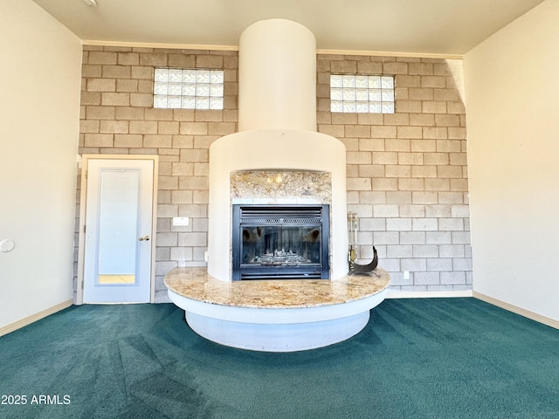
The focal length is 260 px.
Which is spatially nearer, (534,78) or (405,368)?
(405,368)

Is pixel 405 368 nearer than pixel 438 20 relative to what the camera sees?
Yes

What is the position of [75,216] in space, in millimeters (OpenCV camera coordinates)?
(-2729, 99, 3484)

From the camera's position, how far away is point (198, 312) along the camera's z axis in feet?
7.57

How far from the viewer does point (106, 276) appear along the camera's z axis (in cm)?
346

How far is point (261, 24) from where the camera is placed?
2906mm

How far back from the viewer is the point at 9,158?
8.71ft

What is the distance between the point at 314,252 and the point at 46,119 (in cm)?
351

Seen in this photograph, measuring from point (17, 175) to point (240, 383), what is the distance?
309cm

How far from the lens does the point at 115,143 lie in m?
3.57

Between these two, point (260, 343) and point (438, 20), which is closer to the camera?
point (260, 343)

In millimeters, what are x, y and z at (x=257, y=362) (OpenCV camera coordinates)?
(-176, 1214, 2062)

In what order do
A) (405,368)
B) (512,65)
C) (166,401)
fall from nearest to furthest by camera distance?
(166,401)
(405,368)
(512,65)

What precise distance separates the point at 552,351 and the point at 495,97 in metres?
3.00

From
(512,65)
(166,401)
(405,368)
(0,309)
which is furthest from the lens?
(512,65)

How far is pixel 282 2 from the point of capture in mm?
2932

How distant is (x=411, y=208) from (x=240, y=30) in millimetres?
3391

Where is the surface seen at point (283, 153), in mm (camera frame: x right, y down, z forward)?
(41, -587, 2711)

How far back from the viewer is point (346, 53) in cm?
385

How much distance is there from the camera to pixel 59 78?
324 centimetres

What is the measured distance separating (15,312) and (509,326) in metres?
5.18

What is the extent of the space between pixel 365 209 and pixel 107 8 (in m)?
4.07

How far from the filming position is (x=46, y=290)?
3080 mm
